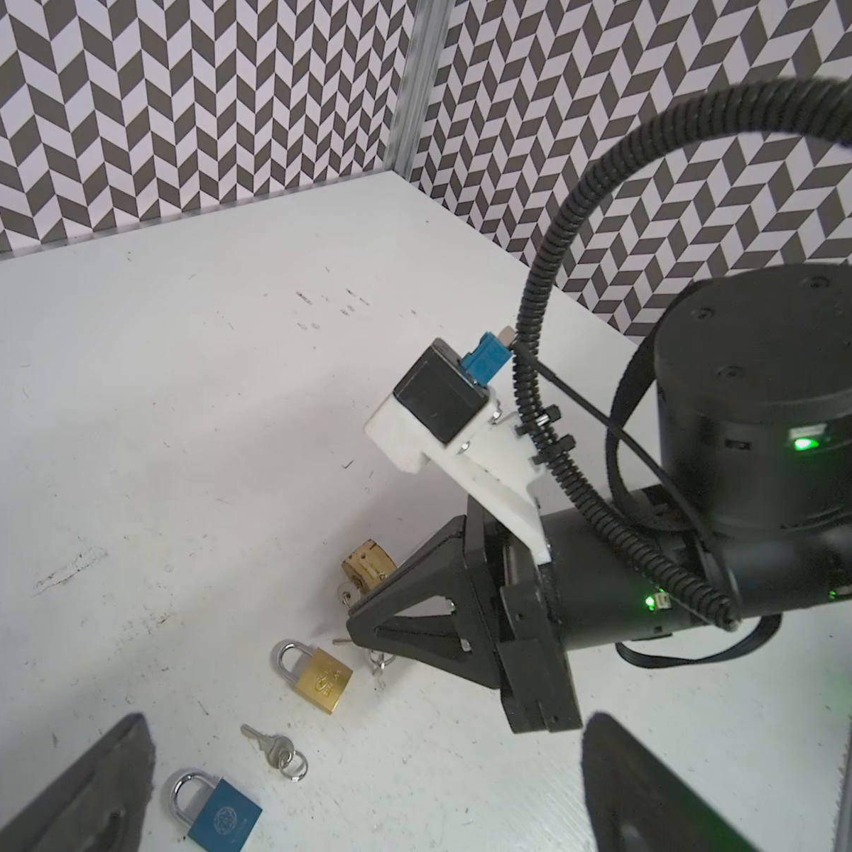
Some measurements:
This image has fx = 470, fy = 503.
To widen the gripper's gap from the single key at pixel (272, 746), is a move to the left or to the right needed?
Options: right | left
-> right
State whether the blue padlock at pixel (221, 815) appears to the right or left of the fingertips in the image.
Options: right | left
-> left
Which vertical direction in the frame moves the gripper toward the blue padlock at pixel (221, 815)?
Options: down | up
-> down
